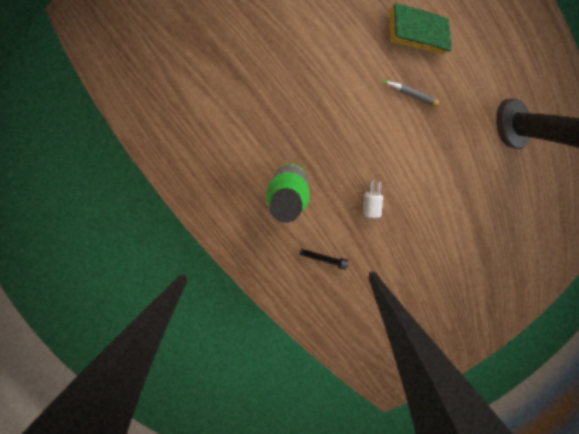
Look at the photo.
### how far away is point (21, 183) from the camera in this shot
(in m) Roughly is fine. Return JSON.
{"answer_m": 1.19}

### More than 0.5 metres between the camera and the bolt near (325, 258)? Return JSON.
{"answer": false}

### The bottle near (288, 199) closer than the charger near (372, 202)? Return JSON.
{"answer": true}

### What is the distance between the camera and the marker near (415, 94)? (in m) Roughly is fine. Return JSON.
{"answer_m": 0.28}

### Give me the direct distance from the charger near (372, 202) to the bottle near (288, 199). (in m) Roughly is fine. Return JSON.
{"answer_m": 0.15}

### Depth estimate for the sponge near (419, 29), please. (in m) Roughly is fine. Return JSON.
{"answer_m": 0.24}

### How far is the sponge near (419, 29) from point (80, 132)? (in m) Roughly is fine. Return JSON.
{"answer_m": 1.71}

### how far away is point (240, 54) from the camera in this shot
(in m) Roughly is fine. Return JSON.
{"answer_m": 0.29}

